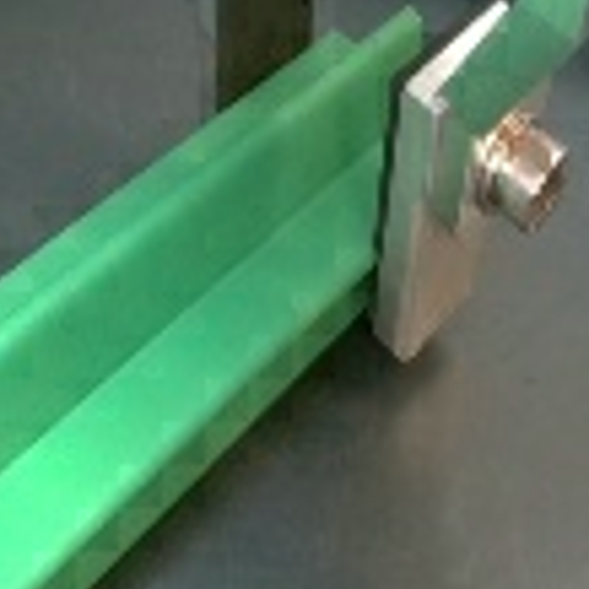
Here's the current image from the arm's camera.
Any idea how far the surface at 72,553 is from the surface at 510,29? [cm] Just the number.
7.9
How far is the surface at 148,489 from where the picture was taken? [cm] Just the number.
11.7
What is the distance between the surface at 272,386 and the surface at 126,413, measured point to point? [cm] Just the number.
2.4
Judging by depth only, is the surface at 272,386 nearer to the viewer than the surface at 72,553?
no
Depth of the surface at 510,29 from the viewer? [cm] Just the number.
11.7
